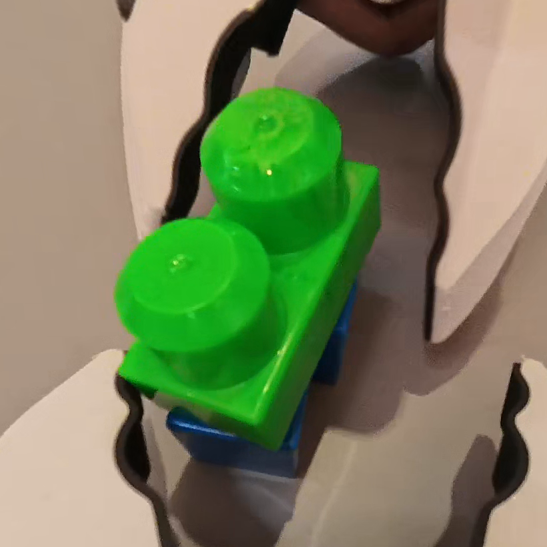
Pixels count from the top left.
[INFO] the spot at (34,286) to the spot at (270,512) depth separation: 4.3 centimetres
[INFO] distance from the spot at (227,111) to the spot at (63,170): 12.1 centimetres
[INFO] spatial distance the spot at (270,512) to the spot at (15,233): 12.8 centimetres
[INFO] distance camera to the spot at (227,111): 11.0 centimetres
